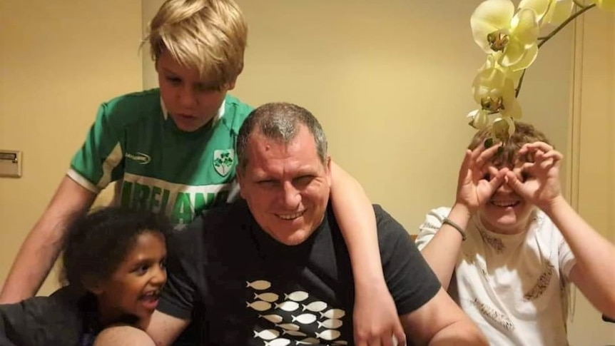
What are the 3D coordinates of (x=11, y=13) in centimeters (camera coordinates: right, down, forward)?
(-99, -53, 204)

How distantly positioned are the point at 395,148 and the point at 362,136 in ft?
0.48

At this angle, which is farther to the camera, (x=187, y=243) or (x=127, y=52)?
(x=127, y=52)

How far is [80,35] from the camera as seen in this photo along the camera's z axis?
81.3 inches

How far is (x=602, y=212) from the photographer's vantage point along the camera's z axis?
97.0 inches

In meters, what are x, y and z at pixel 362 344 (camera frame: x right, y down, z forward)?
(0.10, 0.32, 1.15)

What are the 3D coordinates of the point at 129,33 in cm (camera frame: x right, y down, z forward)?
(-61, -48, 208)

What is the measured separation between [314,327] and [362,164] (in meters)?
1.14

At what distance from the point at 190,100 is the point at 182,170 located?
0.67 feet

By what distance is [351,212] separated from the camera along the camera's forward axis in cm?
124

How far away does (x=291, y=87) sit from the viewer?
7.39ft

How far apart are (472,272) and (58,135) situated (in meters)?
1.44

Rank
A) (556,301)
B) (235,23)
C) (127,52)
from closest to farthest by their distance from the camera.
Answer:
(235,23), (556,301), (127,52)

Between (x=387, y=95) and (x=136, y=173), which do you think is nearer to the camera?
(x=136, y=173)

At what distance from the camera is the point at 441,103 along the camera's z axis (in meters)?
2.41

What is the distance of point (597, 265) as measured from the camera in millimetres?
1348

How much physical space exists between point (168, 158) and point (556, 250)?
0.94 m

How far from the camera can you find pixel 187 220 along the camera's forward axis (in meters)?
1.37

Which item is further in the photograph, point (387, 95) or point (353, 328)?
point (387, 95)

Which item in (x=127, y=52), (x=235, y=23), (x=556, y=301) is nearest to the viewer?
(x=235, y=23)

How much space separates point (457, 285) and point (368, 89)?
1035 mm

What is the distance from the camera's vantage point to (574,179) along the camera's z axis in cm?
247

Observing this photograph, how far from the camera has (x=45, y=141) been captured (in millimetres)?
2084
